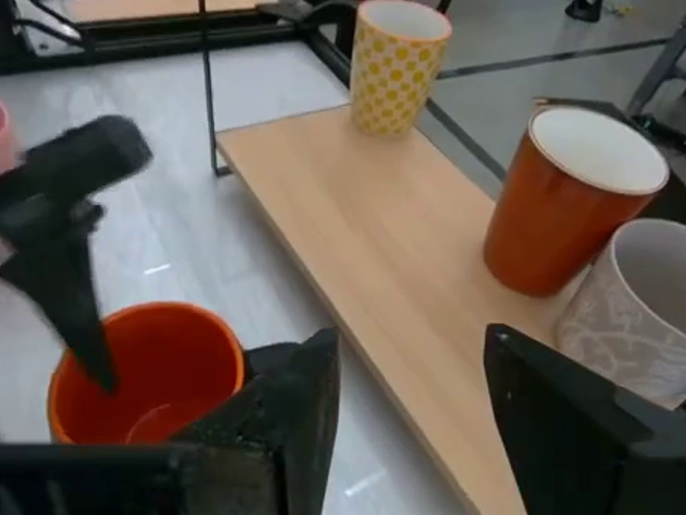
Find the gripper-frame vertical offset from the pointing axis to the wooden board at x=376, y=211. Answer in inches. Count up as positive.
-1.9
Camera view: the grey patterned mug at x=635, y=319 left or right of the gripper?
right
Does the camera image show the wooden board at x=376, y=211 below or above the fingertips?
above
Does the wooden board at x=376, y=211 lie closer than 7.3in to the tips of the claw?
no
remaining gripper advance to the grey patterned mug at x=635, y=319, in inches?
5.6
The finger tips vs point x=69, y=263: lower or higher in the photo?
lower
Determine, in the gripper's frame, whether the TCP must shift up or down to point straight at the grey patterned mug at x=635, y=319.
down
